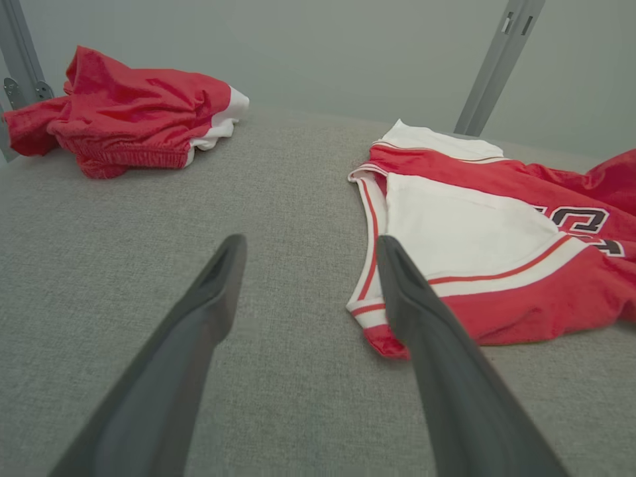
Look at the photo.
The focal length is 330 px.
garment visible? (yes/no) yes
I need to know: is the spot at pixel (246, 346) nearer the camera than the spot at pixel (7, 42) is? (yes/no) yes
